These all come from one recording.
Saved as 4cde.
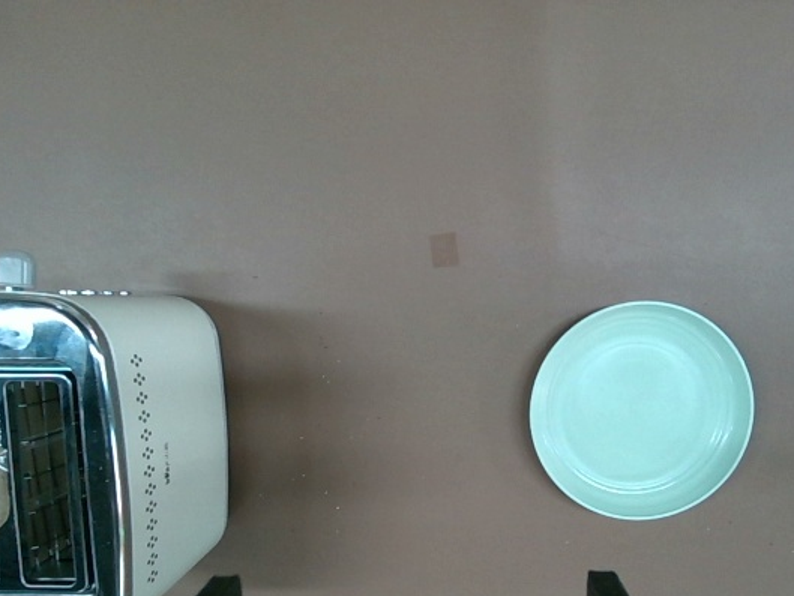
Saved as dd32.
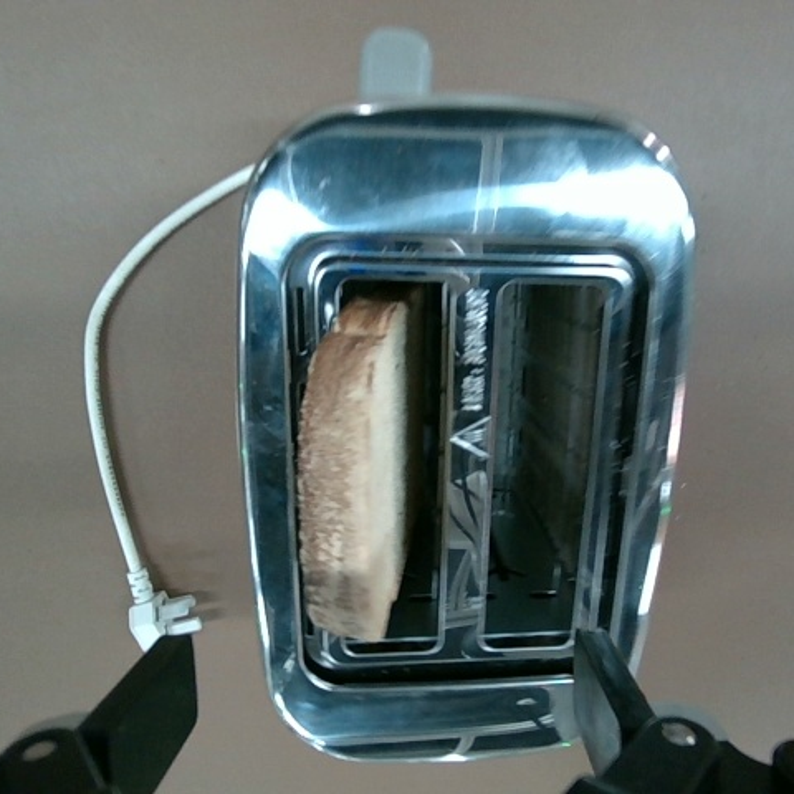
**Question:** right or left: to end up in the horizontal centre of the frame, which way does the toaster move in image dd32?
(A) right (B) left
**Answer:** B

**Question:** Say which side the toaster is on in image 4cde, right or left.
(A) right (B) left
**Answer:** B

